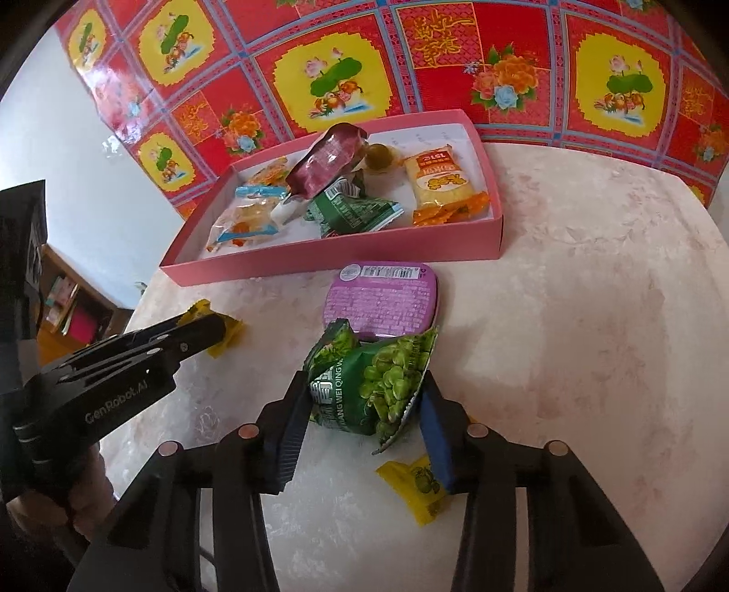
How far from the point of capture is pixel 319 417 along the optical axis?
0.360 ft

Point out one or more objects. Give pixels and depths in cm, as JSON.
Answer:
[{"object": "green pea packet", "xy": [373, 387], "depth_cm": 10.4}, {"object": "purple tin", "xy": [382, 300], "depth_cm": 13.7}]

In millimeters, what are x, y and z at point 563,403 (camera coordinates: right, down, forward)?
(90, 45, 98)

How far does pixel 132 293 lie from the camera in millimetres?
901

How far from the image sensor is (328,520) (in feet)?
0.329

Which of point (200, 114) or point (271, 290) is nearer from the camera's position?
point (271, 290)

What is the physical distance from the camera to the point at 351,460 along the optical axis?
11.5 centimetres

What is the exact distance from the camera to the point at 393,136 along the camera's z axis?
0.245m

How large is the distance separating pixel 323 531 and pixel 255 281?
172mm

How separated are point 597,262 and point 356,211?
154 mm

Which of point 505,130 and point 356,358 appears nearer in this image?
point 356,358

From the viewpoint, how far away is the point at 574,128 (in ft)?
0.577

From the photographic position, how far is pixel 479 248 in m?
0.145

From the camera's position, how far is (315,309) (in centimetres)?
16.8

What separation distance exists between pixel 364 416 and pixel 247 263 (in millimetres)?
136

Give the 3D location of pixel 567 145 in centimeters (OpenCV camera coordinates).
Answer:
(20.6, -16.4, 19.5)

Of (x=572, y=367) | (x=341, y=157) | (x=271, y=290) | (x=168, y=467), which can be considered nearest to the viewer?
(x=168, y=467)

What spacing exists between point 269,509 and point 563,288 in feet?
0.647
